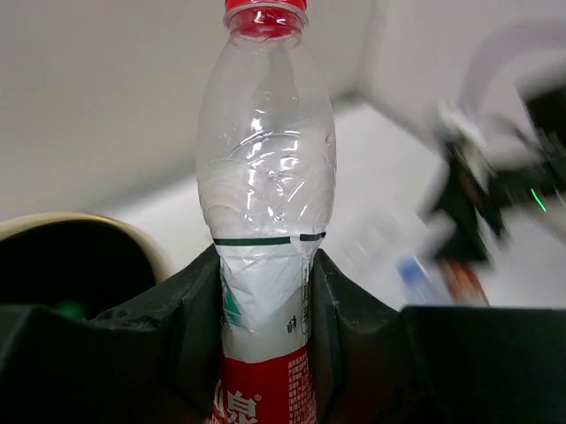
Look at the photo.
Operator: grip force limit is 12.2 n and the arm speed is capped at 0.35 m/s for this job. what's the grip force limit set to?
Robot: the grip force limit is 12.2 n.
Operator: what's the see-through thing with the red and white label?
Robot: that's a plastic bottle.
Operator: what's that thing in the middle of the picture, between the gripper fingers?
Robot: it's a clear plastic bottle with a red cap.
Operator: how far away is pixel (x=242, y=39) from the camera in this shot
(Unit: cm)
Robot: Roughly 13.9cm from the viewpoint.
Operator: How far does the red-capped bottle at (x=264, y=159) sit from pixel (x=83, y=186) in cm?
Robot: My estimate is 62.2cm.
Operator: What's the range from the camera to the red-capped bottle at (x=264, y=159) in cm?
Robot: The camera is 12.5cm from the red-capped bottle at (x=264, y=159).
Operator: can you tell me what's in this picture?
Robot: a dark gripper is holding a clear plastic bottle with a red cap and a red and white label, with a round dark opening with a tan rim on the left and some blurry objects on a pale surface behind.
